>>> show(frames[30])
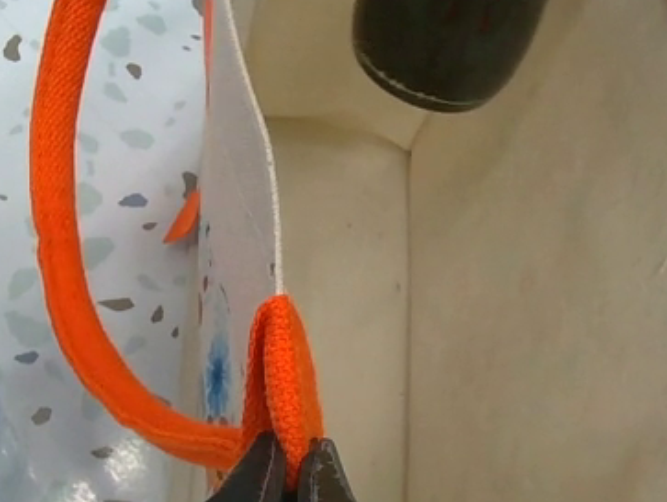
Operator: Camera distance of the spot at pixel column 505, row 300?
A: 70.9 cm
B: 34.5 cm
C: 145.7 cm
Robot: B: 34.5 cm
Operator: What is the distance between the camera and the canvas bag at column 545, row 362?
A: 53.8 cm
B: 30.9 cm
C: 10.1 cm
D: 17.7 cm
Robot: B: 30.9 cm
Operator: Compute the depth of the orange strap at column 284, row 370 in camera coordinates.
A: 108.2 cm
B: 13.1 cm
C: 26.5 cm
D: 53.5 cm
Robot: B: 13.1 cm
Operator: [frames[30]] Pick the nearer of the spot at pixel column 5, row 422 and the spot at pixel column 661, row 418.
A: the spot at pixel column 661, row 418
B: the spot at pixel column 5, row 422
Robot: A: the spot at pixel column 661, row 418
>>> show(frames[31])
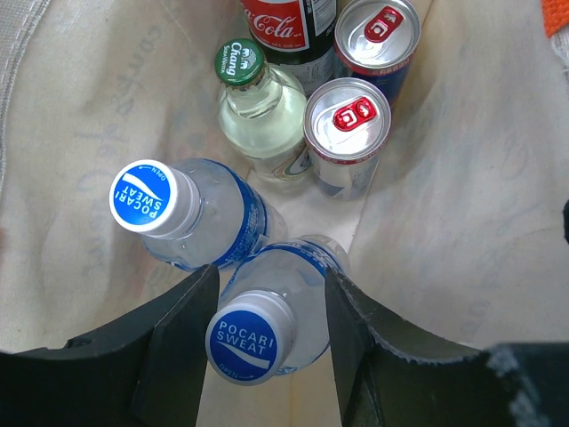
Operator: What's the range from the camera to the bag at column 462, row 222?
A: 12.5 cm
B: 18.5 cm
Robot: B: 18.5 cm
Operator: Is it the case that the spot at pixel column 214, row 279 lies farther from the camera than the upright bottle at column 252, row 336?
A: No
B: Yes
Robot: B: Yes
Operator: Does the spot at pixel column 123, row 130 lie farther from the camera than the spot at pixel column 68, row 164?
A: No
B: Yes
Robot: B: Yes
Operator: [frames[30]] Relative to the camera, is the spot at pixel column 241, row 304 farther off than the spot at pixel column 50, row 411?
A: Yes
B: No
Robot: B: No
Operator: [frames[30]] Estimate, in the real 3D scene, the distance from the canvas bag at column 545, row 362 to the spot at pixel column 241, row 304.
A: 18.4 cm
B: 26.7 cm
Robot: A: 18.4 cm
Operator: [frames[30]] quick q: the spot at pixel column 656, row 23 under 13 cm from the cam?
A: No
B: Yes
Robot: A: No
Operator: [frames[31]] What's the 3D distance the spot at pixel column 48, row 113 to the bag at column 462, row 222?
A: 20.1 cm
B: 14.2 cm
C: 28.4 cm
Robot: A: 20.1 cm
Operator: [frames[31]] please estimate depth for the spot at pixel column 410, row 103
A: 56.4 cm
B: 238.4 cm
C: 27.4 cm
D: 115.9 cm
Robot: C: 27.4 cm
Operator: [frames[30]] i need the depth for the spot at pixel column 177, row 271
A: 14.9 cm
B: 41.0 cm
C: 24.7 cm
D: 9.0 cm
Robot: B: 41.0 cm
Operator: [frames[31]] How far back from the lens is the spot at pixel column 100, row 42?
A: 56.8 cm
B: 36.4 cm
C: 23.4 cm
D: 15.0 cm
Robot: D: 15.0 cm
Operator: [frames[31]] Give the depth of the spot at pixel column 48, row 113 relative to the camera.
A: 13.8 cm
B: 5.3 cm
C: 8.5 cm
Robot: A: 13.8 cm
